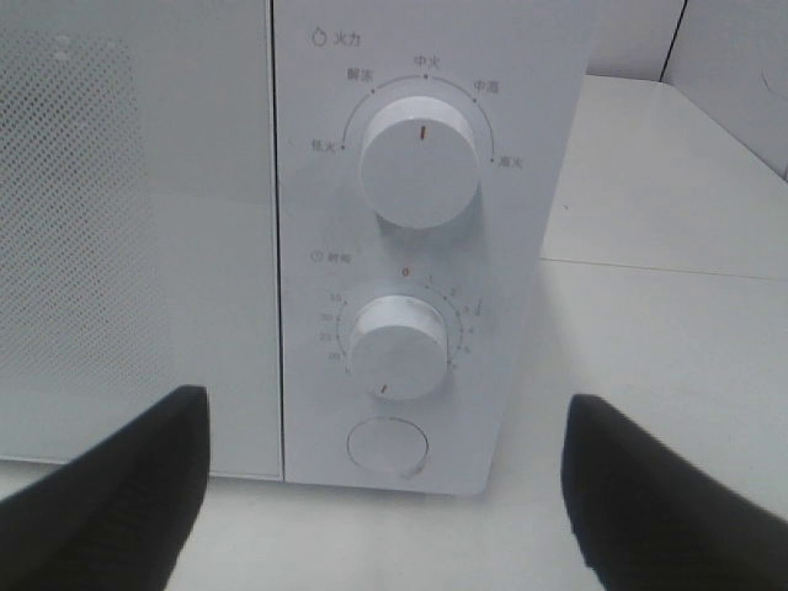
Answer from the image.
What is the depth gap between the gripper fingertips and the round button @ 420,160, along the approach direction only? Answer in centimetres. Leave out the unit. 8.2
